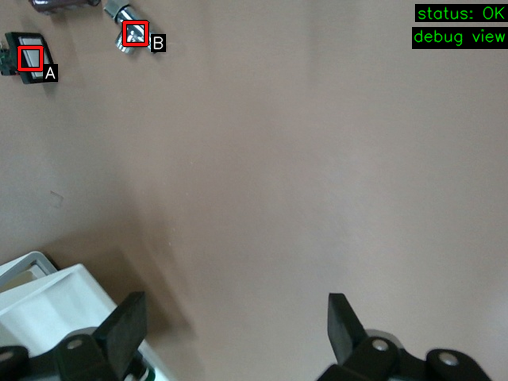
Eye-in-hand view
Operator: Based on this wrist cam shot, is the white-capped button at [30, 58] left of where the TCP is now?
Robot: yes
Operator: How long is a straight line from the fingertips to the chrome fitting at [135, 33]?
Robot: around 0.275 m
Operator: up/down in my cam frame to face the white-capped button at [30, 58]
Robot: up
